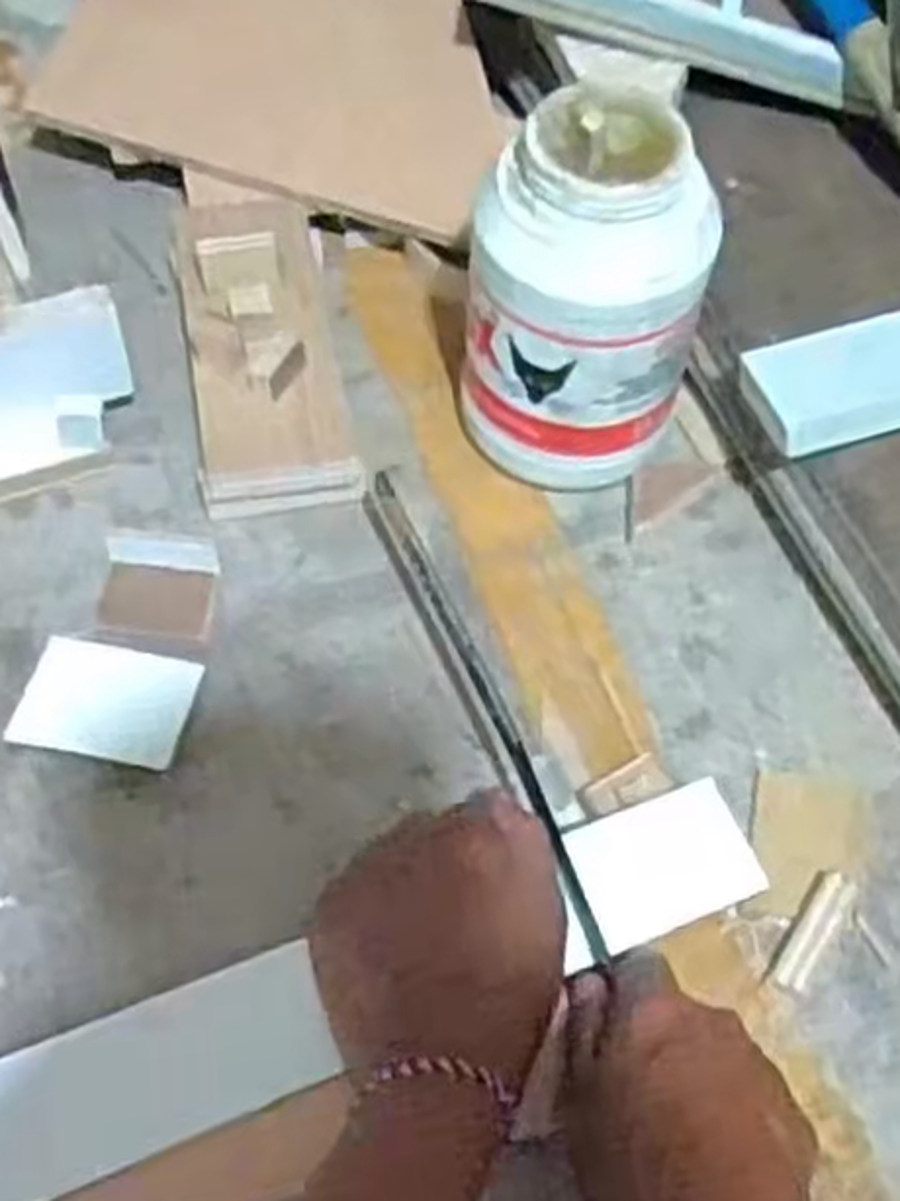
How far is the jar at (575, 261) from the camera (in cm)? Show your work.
Opposite edges: (639, 88), (522, 480)
Physical size ≈ 16.7 cm
Size in the image = √((639 − 522)² + (480 − 88)²) = 409 px
Focal length ≈ 1350 px
Distance = focal length × physical size ÷ size in the image = 1350 × 16.7 ÷ 409 = 55.1 cm
